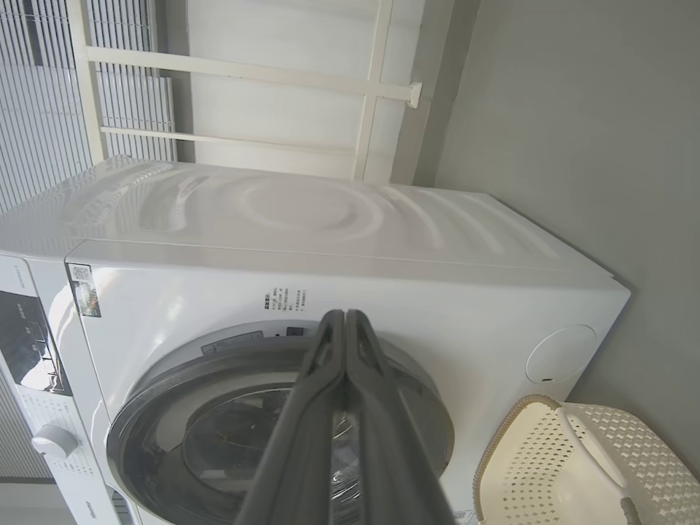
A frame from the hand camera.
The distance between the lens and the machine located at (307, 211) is 526 millimeters.
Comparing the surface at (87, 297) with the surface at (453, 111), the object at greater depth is the surface at (453, 111).
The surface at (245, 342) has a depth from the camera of 377 millimeters.
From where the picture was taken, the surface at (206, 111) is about 998 millimeters away.
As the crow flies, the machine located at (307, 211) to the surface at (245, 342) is 225 millimeters.
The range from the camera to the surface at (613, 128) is 513 millimeters.
